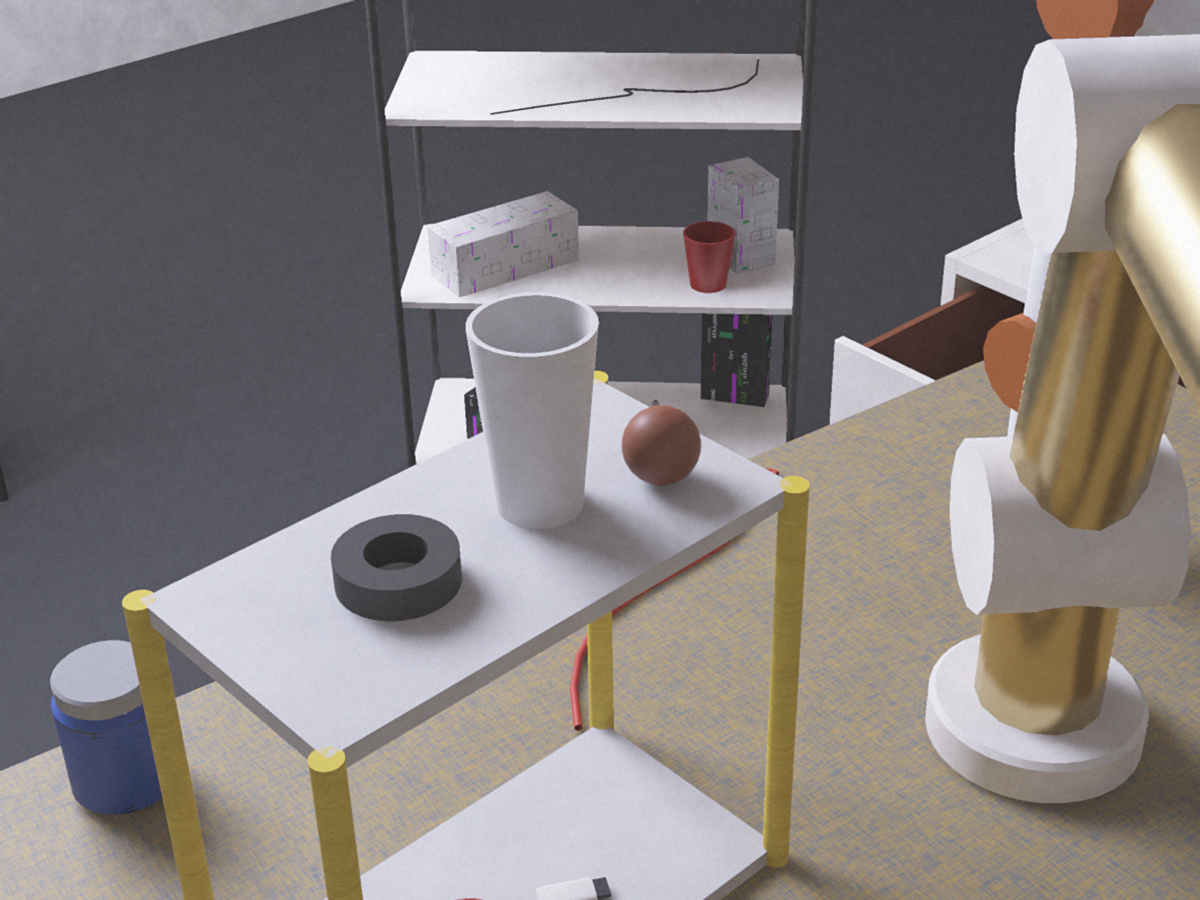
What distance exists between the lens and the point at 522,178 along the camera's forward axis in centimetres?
384.7

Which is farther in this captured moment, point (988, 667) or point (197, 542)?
point (197, 542)

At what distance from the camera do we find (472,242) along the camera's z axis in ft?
7.44

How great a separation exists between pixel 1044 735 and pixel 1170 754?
10.0 cm

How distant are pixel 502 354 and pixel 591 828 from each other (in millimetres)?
384

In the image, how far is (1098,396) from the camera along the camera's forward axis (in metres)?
0.98

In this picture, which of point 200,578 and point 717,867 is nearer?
point 200,578

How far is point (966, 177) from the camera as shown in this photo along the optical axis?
3811 millimetres

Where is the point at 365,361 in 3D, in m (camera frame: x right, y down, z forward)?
(-0.423, -0.160, 3.190)

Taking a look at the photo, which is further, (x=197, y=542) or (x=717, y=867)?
(x=197, y=542)

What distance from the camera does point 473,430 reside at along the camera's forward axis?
8.082ft

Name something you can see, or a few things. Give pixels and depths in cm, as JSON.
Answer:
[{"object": "ball", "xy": [661, 445], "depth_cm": 92.2}, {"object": "jar", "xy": [104, 729], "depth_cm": 109.8}]

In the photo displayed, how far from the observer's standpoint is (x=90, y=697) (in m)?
1.09

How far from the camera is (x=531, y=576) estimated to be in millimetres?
884

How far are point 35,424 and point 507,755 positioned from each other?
2069mm

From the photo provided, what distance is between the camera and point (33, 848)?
1119 millimetres

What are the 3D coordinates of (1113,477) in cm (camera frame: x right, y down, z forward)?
(29.5, 1.6, 101.6)

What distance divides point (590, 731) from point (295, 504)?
1698 mm
